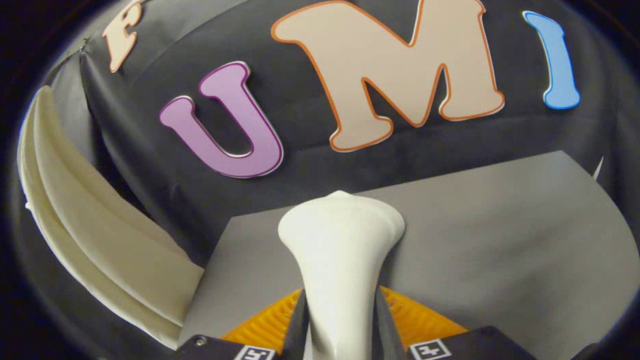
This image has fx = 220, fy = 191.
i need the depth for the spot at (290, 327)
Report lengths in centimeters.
8.6 centimeters.
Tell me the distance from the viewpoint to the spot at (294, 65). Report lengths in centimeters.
31.8 centimeters.
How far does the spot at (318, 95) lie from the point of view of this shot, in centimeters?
35.4 centimeters.
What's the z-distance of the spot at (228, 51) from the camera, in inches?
11.7 inches.
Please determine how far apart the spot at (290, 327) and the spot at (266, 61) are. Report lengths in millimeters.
397 millimeters.
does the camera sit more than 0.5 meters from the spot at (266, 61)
No.
